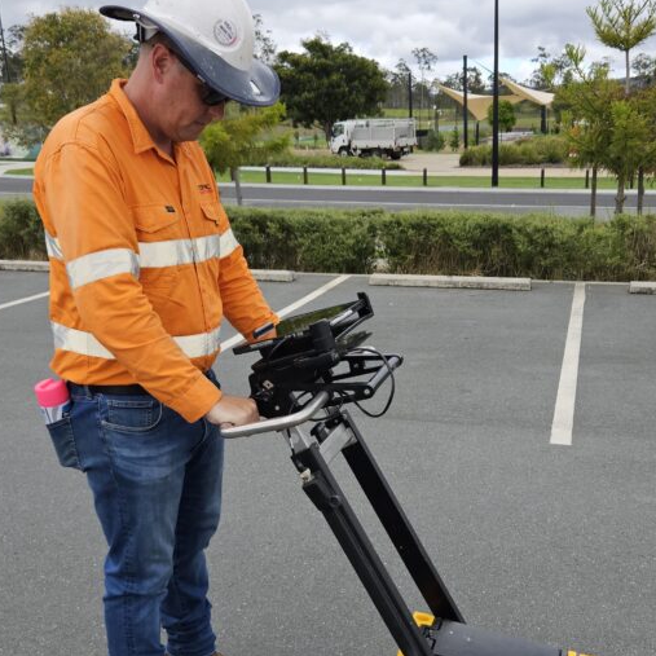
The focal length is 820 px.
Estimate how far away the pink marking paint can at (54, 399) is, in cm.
209.2
